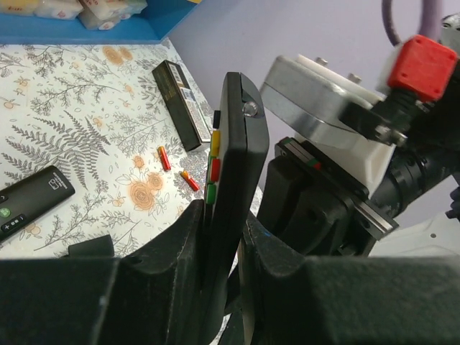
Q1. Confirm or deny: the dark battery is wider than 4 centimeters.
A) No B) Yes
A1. B

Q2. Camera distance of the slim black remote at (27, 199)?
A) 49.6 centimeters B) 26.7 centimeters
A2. B

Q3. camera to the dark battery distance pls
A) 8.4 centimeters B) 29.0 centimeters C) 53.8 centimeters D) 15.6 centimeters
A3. C

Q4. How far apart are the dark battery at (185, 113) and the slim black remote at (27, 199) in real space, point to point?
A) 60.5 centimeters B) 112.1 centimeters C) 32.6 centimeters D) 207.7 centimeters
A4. C

